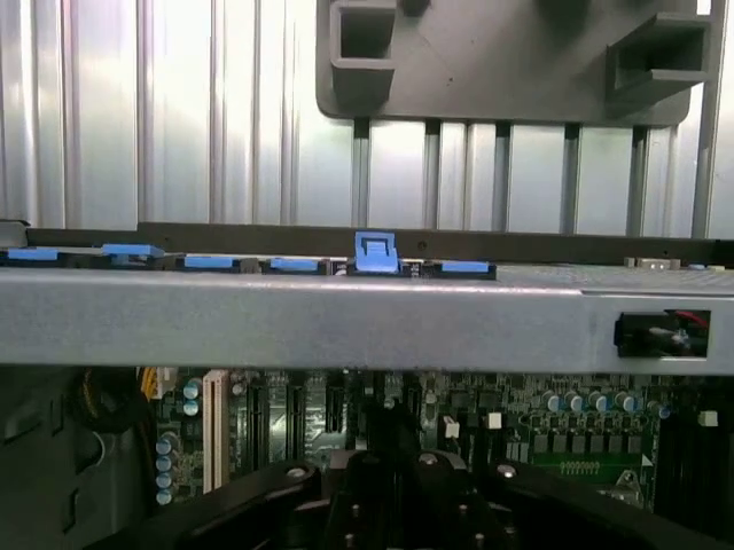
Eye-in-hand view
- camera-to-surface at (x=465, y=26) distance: 24.2 cm
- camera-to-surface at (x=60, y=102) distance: 23.9 cm
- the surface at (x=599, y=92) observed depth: 24.8 cm
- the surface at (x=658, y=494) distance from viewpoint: 25.0 cm
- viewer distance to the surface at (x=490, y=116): 24.6 cm
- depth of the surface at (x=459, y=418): 23.6 cm
